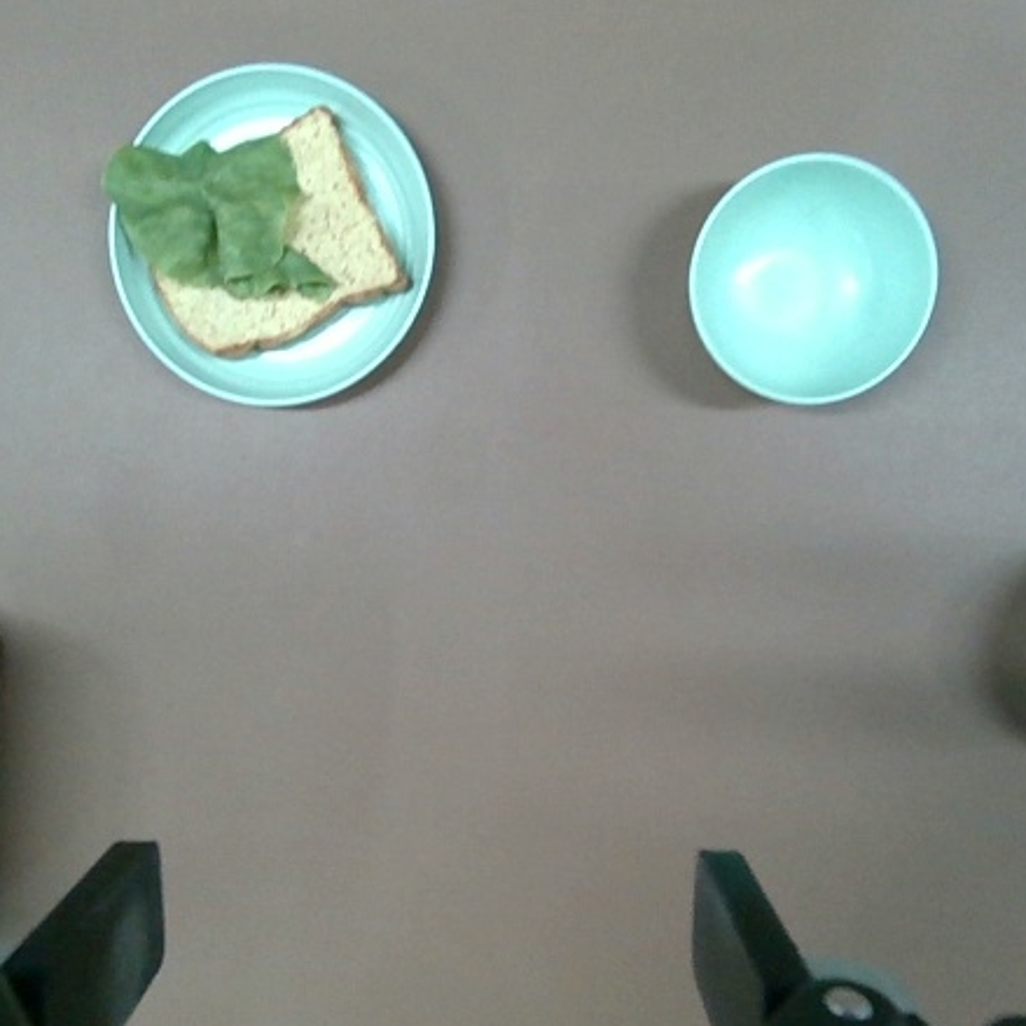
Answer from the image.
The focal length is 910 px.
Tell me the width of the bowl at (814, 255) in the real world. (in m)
0.134
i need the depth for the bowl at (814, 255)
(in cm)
53.7
